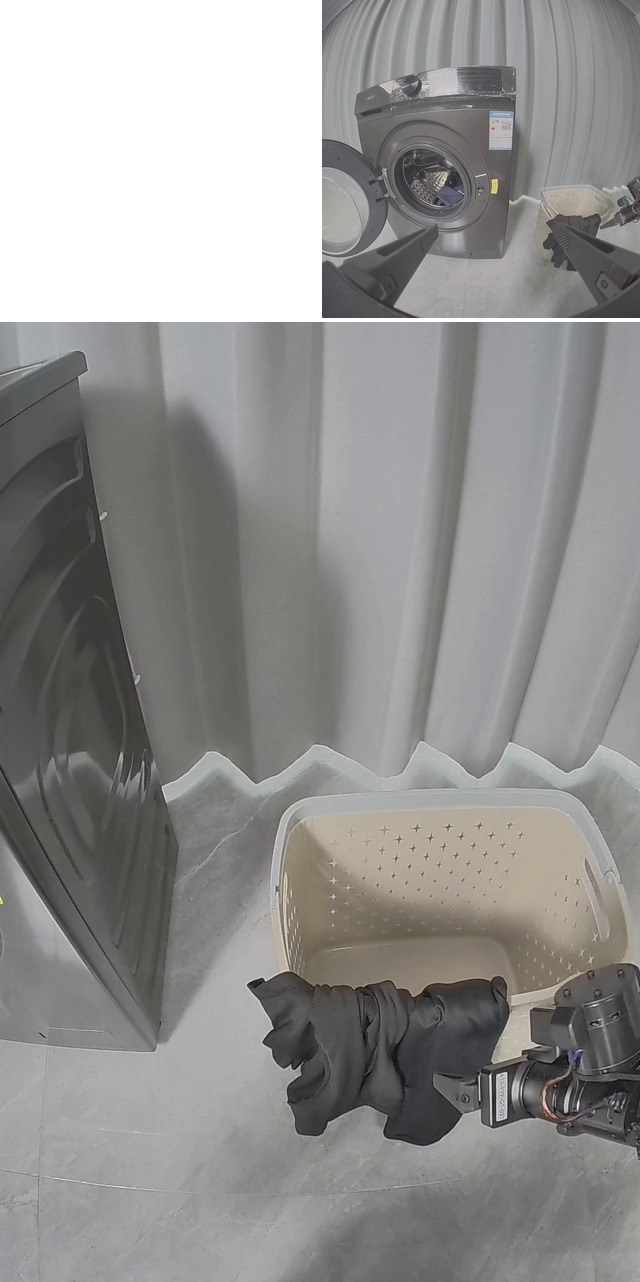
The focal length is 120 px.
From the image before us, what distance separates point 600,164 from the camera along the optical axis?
921 mm

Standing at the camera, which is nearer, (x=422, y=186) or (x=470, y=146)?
(x=470, y=146)

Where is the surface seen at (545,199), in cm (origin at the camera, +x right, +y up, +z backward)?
(30.2, -19.2, -50.9)

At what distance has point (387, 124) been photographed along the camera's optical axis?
1.156 feet

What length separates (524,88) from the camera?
735 mm

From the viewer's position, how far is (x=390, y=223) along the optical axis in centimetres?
50.7

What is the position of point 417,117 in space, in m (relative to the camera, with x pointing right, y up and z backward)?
(-0.191, 0.123, -0.339)

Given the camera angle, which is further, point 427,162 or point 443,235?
point 427,162

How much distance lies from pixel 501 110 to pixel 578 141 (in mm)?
960

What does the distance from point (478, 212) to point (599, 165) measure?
1.33 metres

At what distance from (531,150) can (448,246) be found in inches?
34.82

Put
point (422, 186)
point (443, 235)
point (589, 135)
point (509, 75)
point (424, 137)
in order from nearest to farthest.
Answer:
1. point (509, 75)
2. point (424, 137)
3. point (443, 235)
4. point (422, 186)
5. point (589, 135)

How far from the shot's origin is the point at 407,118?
342 millimetres

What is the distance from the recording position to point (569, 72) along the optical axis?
0.68 meters

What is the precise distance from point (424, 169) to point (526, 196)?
2.968 feet

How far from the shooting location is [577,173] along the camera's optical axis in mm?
918

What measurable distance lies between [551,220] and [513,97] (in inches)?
18.58

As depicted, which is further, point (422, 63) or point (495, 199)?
point (422, 63)

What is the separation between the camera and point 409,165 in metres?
0.70

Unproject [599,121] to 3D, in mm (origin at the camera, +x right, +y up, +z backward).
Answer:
(1063, 356, -780)

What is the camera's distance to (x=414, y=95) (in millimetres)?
311

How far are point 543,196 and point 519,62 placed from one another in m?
0.88

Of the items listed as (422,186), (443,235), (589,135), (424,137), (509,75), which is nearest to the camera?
(509,75)
